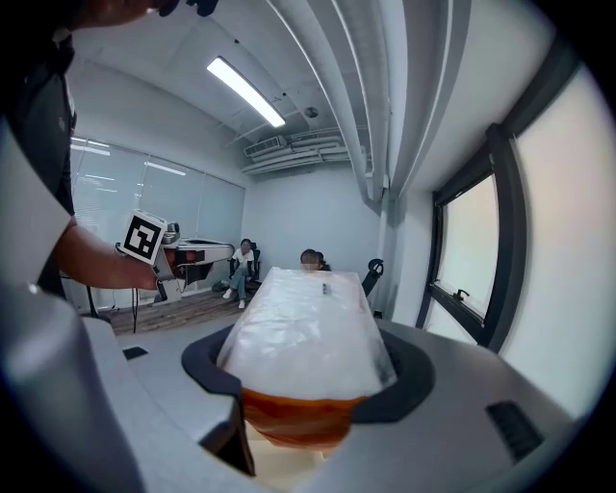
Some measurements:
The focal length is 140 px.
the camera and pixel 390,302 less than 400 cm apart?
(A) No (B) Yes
B
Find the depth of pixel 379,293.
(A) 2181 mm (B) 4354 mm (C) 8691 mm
A
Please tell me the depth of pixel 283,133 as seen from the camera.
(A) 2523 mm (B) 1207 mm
A
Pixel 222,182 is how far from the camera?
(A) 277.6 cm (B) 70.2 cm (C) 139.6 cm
A
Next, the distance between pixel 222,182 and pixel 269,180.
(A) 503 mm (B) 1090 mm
B
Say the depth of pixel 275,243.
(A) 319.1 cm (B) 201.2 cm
A
